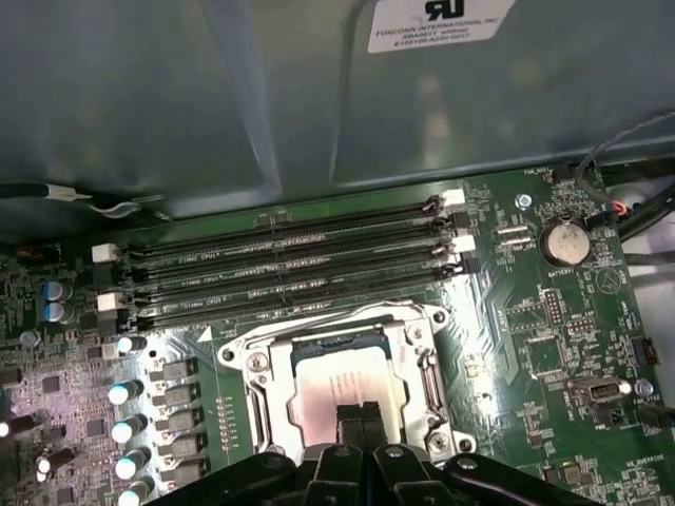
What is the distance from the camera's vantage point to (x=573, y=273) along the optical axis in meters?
0.196

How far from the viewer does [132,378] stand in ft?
0.580

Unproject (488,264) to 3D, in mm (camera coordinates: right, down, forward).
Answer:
(71, 3, 194)

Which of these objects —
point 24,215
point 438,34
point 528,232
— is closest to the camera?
point 438,34

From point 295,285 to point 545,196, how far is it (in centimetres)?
12.7

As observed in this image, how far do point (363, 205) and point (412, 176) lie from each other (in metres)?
0.026

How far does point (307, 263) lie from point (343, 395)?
59mm

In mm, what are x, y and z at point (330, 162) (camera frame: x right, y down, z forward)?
(-2, -36, 160)

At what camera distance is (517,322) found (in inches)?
7.51

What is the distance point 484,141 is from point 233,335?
0.432 ft

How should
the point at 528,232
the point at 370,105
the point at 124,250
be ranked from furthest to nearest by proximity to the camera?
the point at 528,232 > the point at 124,250 > the point at 370,105

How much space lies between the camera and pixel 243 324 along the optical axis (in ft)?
0.600

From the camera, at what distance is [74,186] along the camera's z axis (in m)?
0.145

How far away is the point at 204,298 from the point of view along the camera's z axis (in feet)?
0.600

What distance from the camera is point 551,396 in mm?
186

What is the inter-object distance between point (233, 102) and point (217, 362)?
11.4 centimetres

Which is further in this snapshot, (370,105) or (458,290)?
(458,290)

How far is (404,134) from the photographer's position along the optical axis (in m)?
0.144

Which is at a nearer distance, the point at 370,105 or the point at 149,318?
the point at 370,105

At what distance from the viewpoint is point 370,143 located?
5.82 inches

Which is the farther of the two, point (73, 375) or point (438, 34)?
point (73, 375)

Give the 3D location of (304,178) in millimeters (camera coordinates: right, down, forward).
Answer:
(-13, -32, 171)

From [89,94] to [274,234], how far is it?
10.1 cm
